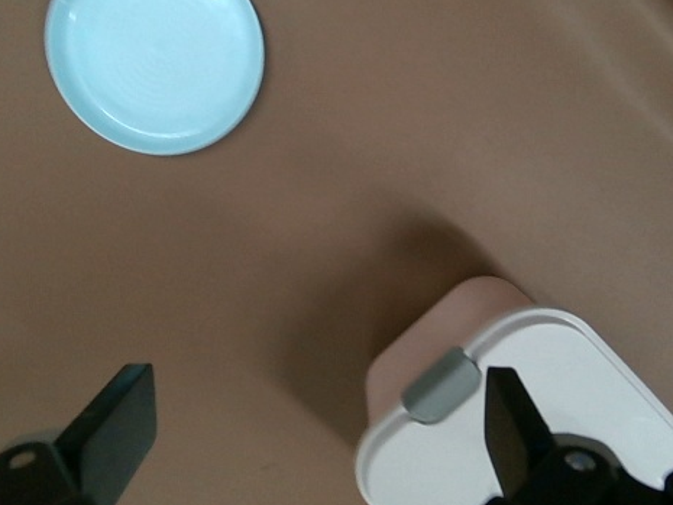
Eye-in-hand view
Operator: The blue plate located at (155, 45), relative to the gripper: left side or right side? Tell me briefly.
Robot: left
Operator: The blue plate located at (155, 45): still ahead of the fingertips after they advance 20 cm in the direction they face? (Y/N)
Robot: Y
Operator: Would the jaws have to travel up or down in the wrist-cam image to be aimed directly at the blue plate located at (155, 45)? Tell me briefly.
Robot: Up in the wrist-cam view.
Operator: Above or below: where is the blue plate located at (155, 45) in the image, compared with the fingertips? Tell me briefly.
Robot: In the image, the blue plate located at (155, 45) is above the fingertips.
